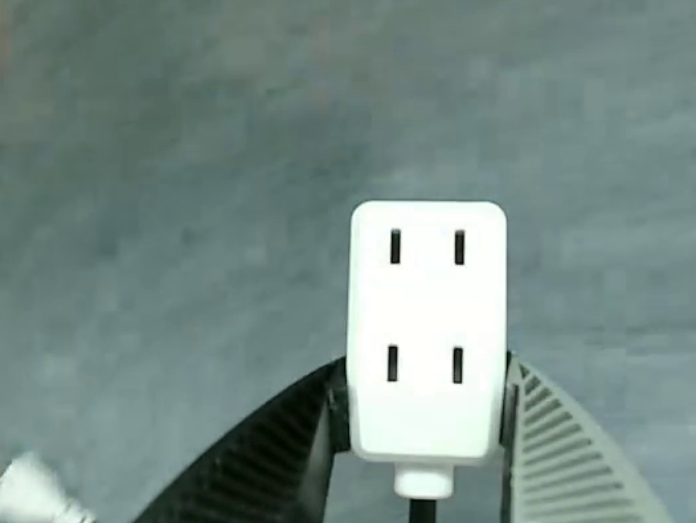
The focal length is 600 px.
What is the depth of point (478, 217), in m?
0.116
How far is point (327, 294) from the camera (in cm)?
19.4
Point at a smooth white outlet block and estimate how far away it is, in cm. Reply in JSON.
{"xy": [428, 317], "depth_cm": 11.7}
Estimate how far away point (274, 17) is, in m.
0.186
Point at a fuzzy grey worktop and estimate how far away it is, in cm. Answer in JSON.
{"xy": [659, 131], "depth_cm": 15.9}
